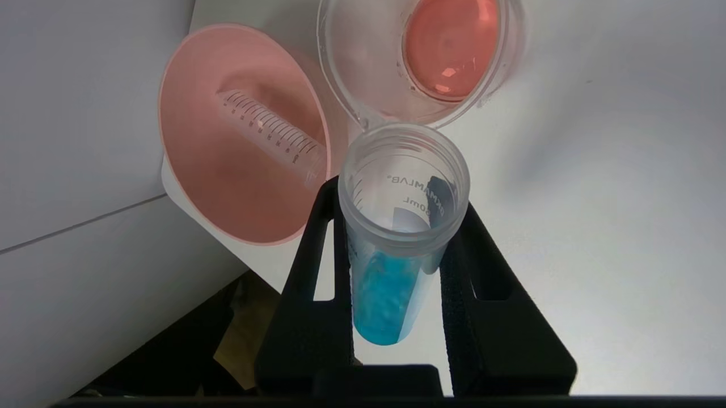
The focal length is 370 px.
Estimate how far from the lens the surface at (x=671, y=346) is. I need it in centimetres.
24.0

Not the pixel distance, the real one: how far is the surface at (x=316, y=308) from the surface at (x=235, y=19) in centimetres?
30.5

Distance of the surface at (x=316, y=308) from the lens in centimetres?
7.8

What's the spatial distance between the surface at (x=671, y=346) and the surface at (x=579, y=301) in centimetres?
5.9

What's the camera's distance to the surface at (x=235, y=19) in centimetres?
30.7

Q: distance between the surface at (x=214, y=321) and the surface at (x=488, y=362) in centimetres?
120.4

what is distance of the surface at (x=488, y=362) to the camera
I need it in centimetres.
6.5

